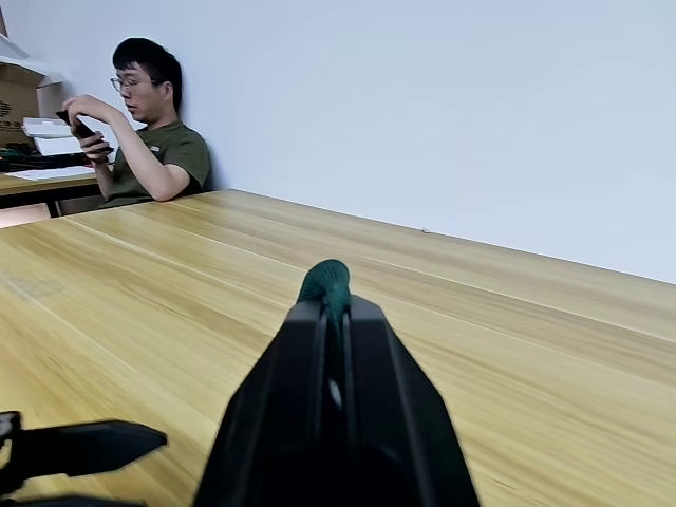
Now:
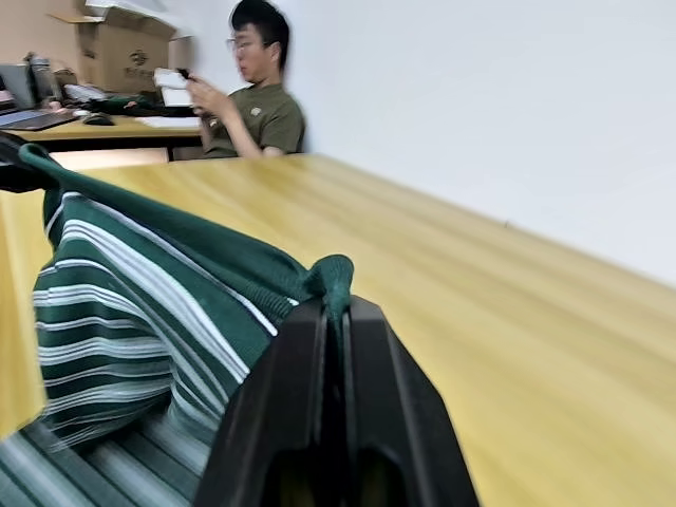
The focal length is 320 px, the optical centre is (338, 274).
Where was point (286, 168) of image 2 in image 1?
[202, 206]
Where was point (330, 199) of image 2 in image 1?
[256, 230]
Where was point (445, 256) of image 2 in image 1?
[382, 266]
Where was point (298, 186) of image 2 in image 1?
[219, 222]
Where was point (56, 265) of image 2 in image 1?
out of view
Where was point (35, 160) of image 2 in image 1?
out of view
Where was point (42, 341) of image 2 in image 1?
out of view
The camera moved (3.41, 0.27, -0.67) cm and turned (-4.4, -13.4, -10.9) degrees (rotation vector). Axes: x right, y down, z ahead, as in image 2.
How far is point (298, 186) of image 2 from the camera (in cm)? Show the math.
In image 1: (219, 222)
Lens distortion: small
With the camera's turn undone = (219, 222) rotated by (4.4, 13.4, 10.9) degrees = (311, 186)
Shift in x = 311 - 298 = 13 px
Pixels from centre = 311 - 338 = -27 px
Depth = (focal length · move right - pixels from centre · move ahead) / shift = (320 · 3.41 - (-27) · (-0.67)) / 13 = (1091.2 - 18.09) / 13 = 1073.11 / 13 = 82.5 cm
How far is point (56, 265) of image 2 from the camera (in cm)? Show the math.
In image 1: out of view, so can't triangulate
Depth by eye ≈ 17.1 cm
